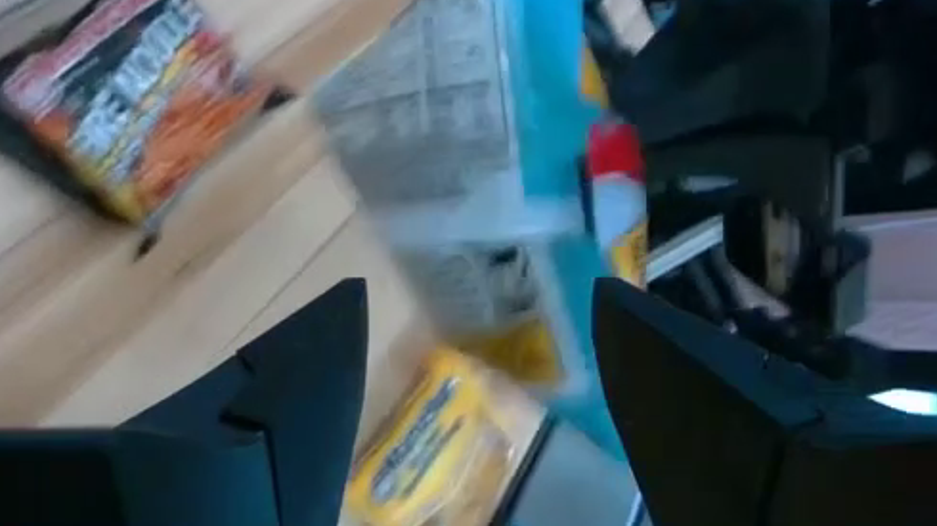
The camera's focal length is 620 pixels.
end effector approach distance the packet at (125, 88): 22.0 centimeters
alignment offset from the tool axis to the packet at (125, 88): 16.4 centimeters left, 0.1 centimeters up
